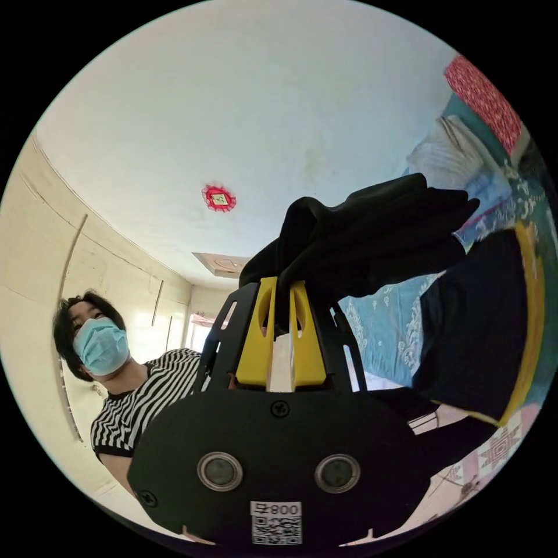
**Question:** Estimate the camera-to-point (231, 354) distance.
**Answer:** It's 6.7 cm away.

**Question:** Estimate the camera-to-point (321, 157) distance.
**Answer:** It's 64.6 cm away.

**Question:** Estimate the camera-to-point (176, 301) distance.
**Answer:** It's 306.0 cm away.

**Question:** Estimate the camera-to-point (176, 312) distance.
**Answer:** It's 309.0 cm away.

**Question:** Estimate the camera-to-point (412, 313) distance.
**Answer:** It's 53.7 cm away.

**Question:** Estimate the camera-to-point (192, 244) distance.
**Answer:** It's 170.3 cm away.

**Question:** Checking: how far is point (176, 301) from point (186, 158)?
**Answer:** Best guess: 313.3 cm.

